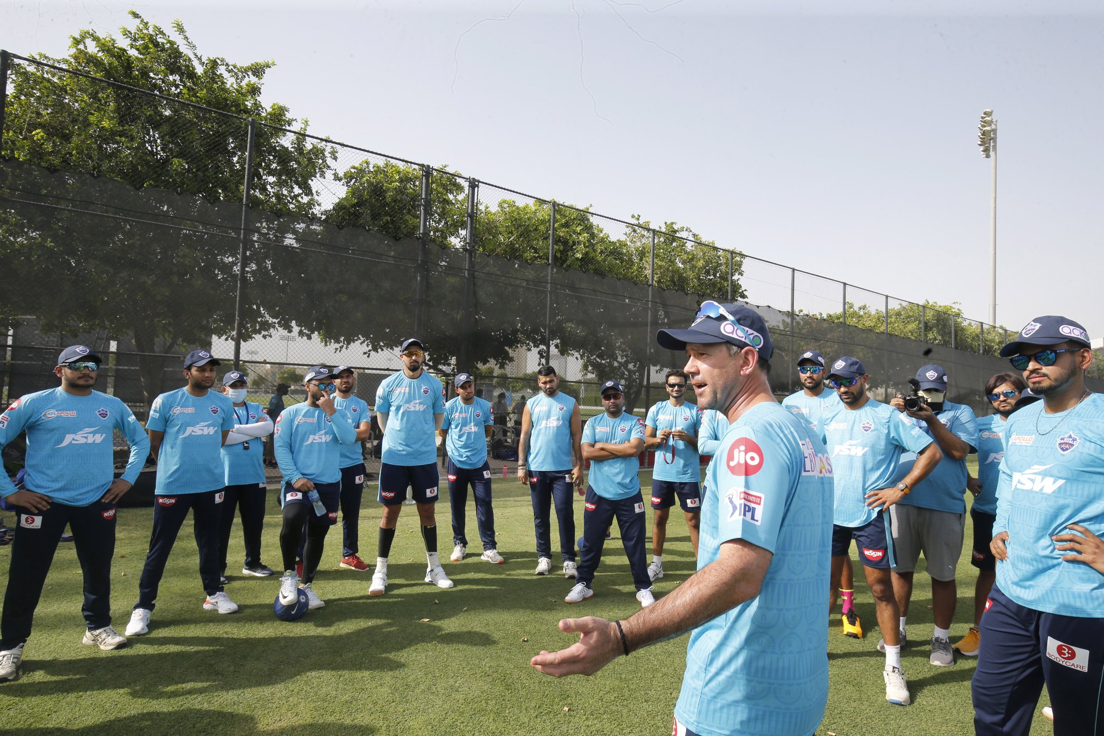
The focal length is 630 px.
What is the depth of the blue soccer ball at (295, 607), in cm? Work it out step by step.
Opposite edges: (273, 604), (308, 604)
Physical size ≈ 28.3 cm
Apparent size = 308 − 273 = 35 px
Distance = focal length × physical size ÷ apparent size = 630 × 28.3 ÷ 35 = 509.4 cm
